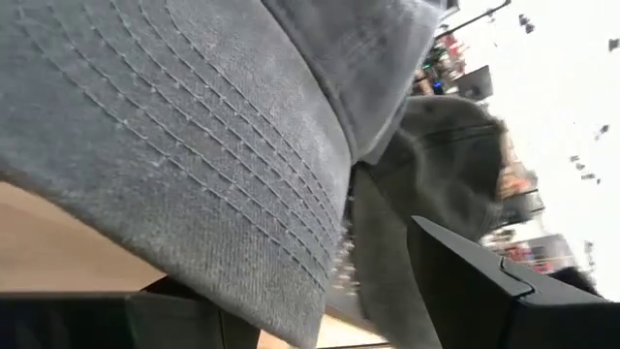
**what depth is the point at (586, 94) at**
Approx. 132.9 in

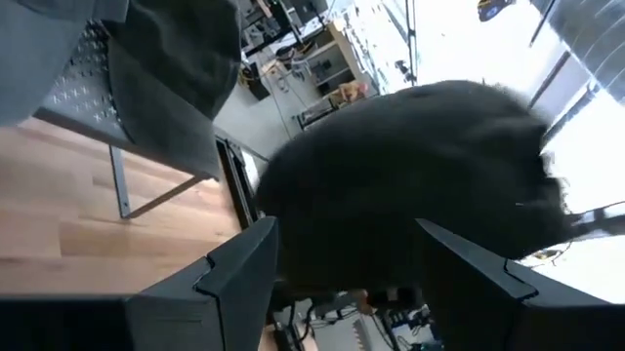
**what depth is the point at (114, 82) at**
Approx. 10.9 in

